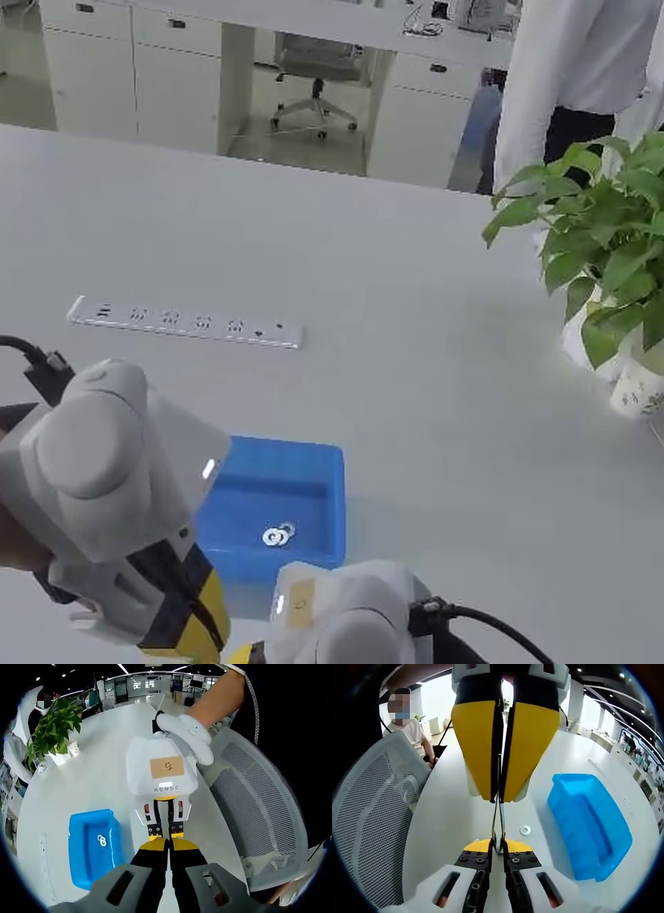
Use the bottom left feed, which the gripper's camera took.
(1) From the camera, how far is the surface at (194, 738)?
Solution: 8.2 cm
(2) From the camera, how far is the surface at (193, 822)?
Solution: 23.5 cm
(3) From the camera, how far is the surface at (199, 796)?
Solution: 27.8 cm
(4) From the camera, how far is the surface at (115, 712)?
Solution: 88.2 cm
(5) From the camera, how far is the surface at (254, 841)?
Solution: 17.8 cm
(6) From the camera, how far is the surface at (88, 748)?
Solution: 42.5 cm
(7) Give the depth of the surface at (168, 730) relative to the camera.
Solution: 8.6 cm
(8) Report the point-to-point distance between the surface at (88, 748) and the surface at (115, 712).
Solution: 80.3 cm
